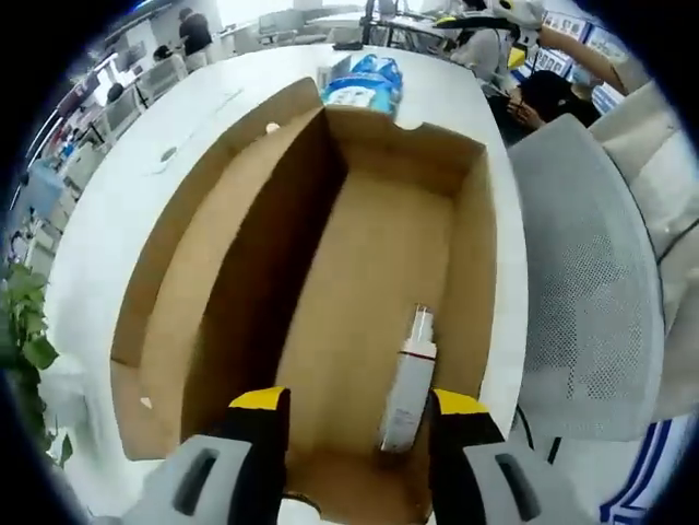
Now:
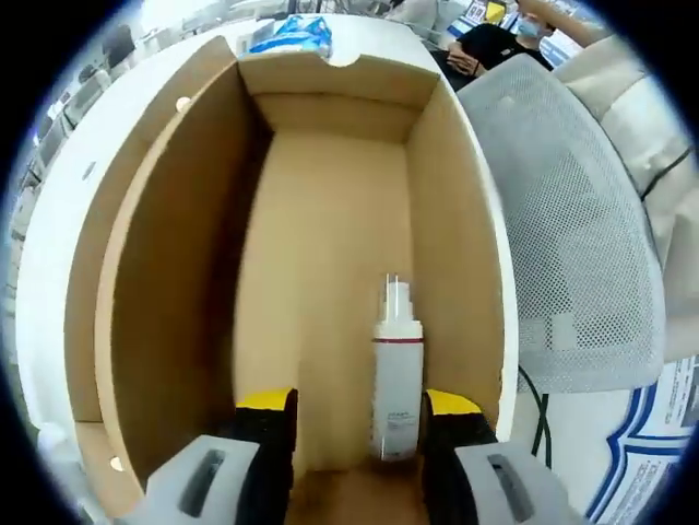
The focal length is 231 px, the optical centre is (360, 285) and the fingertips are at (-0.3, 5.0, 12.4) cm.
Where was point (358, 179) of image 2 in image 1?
[411, 223]
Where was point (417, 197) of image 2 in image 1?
[454, 245]
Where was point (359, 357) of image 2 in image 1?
[385, 366]
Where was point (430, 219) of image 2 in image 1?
[461, 266]
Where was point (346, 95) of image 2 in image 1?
[409, 150]
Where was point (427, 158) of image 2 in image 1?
[466, 214]
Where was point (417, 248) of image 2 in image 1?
[448, 288]
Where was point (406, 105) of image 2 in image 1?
[457, 166]
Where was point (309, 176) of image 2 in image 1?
[372, 214]
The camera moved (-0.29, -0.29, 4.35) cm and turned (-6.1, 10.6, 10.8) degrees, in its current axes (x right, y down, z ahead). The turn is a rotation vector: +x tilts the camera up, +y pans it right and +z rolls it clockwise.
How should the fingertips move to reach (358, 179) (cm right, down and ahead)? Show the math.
Match in image 1: (411, 223)
Lens distortion: too large to triangulate
Depth by eye ≈ 17.3 cm
Right of the camera ≈ -0.1 cm
Down from the camera ≈ -8.5 cm
From the fingertips = (right, down, depth) - fingertips = (-0.1, -8.5, 17.3) - (-0.3, 5.0, 12.4) = (0.2, -13.5, 4.9) cm
Between the fingers? no
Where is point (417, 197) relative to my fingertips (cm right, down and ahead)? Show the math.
Match in image 1: (454, 245)
Lens distortion: too large to triangulate
Depth by eye ≈ 16.2 cm
Right of the camera ≈ 4.3 cm
Down from the camera ≈ -6.6 cm
From the fingertips = (right, down, depth) - fingertips = (4.3, -6.6, 16.2) - (-0.3, 5.0, 12.4) = (4.6, -11.6, 3.8) cm
Between the fingers? no
